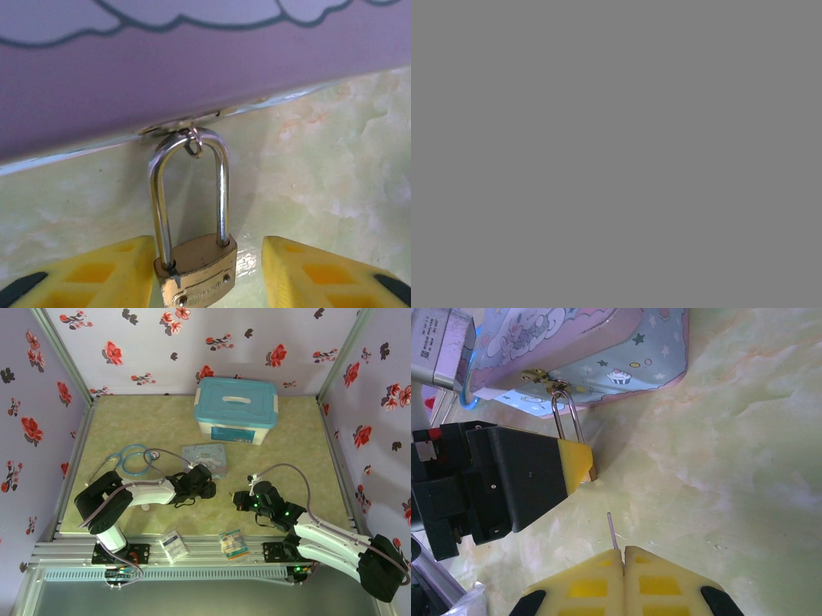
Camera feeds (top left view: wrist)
Next, the distance between the spot at (312, 62) and the padlock at (196, 272). [inches] A rough figure will do.
=> Approximately 3 in
Checking: how far is the padlock at (196, 272) from my camera right now? [inches] A rough figure will do.
=> Approximately 3 in
What's the camera's distance to the spot at (273, 294)? [inches] A rough figure will do.
=> Approximately 3 in
Checking: how far is the green marbled table at (333, 161) from the spot at (240, 186)? [inches] A rough figure will do.
=> Approximately 2 in
How far is the green marbled table at (333, 161) from where the picture was taken? [inches] A rough figure will do.
=> Approximately 5 in
